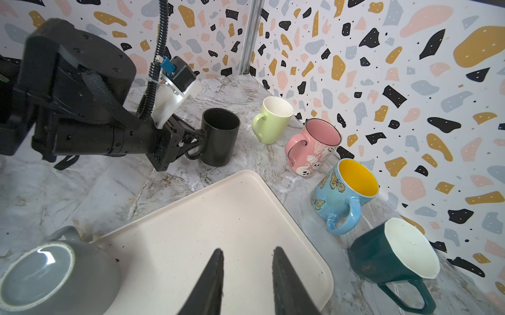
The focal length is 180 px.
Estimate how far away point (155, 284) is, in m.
0.26
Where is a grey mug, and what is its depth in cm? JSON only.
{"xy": [64, 278], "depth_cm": 16.6}
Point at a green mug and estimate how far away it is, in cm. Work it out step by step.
Location: (271, 121)
Edges: (259, 113), (285, 127)
Size in the image = √((285 − 259)² + (127 − 113)²) = 30 px
Physical size ≈ 7.7 cm
Distance from the camera = focal length × physical size ÷ size in the image = 180 × 7.7 ÷ 30 = 46.2 cm
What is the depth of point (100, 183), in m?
0.33
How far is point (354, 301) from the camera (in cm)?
30.9
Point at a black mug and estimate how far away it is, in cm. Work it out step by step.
Location: (220, 120)
Edges: (205, 163), (223, 108)
Size in the image = √((223 − 205)² + (163 − 108)²) = 58 px
Physical size ≈ 12.1 cm
Distance from the camera = focal length × physical size ÷ size in the image = 180 × 12.1 ÷ 58 = 37.6 cm
